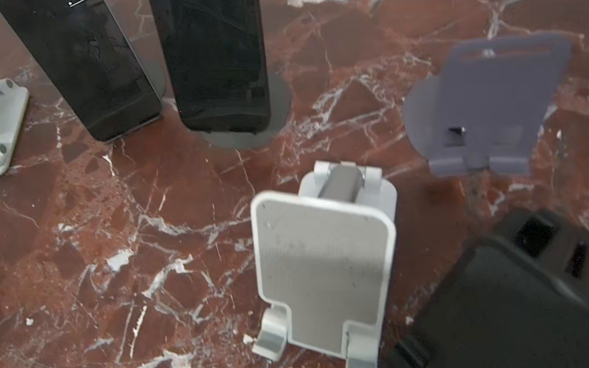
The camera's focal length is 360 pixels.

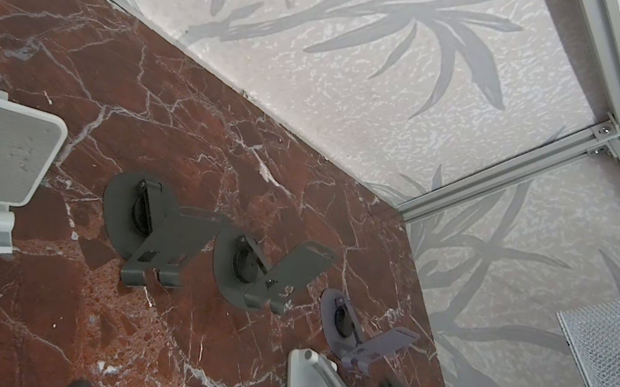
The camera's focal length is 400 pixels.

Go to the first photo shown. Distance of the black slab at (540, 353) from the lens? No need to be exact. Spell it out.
six inches
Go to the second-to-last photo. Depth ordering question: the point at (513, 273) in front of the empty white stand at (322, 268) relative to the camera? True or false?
true
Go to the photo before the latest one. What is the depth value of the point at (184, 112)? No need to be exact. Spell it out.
ten inches
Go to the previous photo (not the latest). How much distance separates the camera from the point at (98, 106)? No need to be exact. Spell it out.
twelve inches
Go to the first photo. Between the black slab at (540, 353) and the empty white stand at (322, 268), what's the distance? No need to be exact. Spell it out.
three inches
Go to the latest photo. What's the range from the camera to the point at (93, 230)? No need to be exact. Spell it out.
twelve inches
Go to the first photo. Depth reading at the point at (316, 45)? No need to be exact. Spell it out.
fourteen inches
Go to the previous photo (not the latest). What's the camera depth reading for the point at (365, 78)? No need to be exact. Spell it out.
twelve inches
